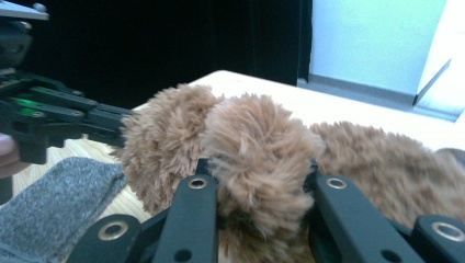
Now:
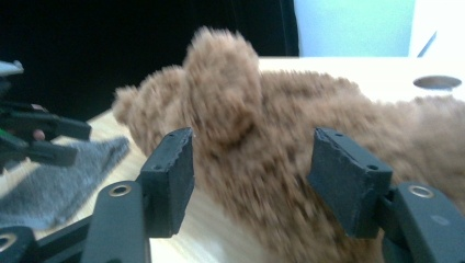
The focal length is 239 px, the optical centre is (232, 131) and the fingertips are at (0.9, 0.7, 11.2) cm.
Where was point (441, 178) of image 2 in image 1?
out of view
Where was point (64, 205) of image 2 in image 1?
[58, 242]
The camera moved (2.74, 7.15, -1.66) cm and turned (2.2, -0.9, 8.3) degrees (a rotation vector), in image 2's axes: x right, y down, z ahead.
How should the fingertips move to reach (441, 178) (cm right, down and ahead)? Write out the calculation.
Match in image 1: out of view, so can't triangulate
Depth by eye ≈ 9.7 cm
Right of the camera = (x − centre x) × depth / focal length = (441 − 232) × 9.7 / 239 = 8.5 cm
Down from the camera = (y − centre y) × depth / focal length = (178 − 131) × 9.7 / 239 = 1.9 cm
Offset = (right, down, depth) − fingertips = (8.5, 1.9, 9.7) − (0.9, 0.7, 11.2) = (7.6, 1.2, -1.5) cm
Between the fingers? no
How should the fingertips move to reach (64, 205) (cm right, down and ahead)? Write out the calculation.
Match in image 1: (58, 242)
Lens distortion: small
With the camera's turn undone = (58, 242) rotated by (-2.2, 0.9, -8.3) degrees = (79, 276)
Disparity in y = 276 − 205 = 71 px
Pixels from centre = 276 − 131 = 145 px
Depth = (focal length × move down − pixels from centre × move ahead) / disparity = (239 × 7.15 − 145 × (-1.66)) / 71 = (1708.85 − (-240.7)) / 71 = 1949.55 / 71 = 27.5 cm
Right of the camera ≈ -19.5 cm
Down from the camera ≈ 8.6 cm
Offset = (right, down, depth) − fingertips = (-19.5, 8.6, 27.5) − (0.9, 0.7, 11.2) = (-20.4, 7.9, 16.3) cm
Between the fingers? no
